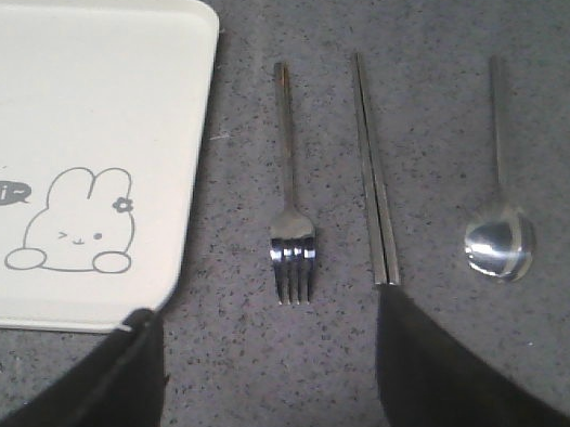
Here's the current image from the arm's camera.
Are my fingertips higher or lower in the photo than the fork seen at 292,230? lower
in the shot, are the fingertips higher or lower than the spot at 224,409 higher
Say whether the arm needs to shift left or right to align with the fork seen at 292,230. right
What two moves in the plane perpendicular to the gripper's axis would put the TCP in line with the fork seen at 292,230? 0.012 metres right, then 0.051 metres down
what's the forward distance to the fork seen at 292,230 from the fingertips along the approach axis about 0.175 metres
